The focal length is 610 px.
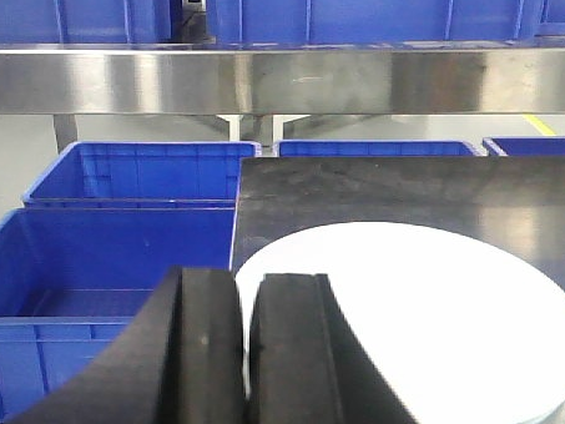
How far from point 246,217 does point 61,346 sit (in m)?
0.424

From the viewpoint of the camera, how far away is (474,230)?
0.474 m

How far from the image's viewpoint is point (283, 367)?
0.088m

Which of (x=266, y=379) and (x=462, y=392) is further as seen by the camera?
(x=462, y=392)

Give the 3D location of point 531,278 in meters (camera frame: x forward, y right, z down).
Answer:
(0.374, 0.142, 0.038)

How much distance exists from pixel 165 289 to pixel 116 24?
0.512m

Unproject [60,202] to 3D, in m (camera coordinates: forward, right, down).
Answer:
(1.081, -0.399, -0.016)

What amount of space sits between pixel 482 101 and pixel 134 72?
0.311 meters

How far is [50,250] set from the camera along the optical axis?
3.570 ft

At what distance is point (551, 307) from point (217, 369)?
305mm

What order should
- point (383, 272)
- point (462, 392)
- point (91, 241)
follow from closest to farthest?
point (462, 392), point (383, 272), point (91, 241)

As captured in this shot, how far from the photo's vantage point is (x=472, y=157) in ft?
1.965

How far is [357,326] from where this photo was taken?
36.3 centimetres

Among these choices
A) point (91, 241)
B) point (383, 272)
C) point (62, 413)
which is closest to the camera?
point (62, 413)

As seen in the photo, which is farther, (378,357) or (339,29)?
(339,29)

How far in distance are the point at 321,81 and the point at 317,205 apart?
120 mm

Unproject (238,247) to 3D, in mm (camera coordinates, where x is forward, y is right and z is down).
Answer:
(442, -31, 26)

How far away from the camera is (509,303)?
0.380 m

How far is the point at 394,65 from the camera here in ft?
1.792

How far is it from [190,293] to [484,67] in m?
0.502

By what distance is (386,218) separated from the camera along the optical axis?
48.5 centimetres

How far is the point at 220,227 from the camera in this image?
3.554 feet

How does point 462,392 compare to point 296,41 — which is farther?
point 296,41
